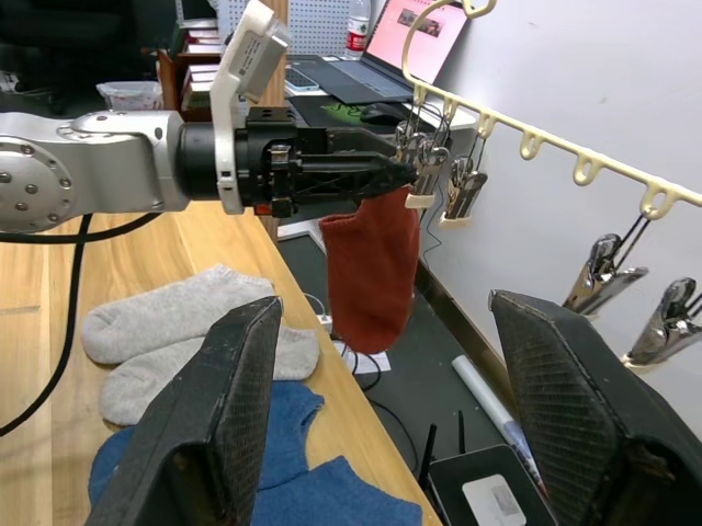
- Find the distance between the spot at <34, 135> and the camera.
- 22 centimeters
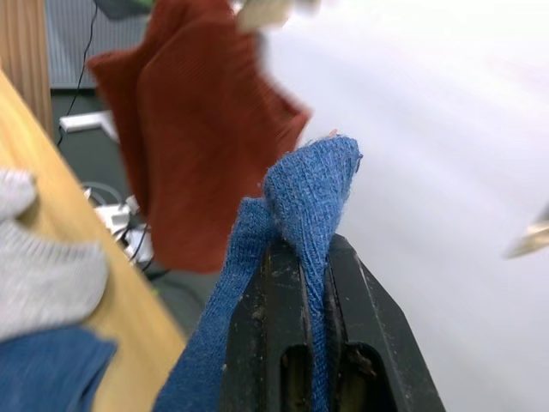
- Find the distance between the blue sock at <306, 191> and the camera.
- 8 centimeters
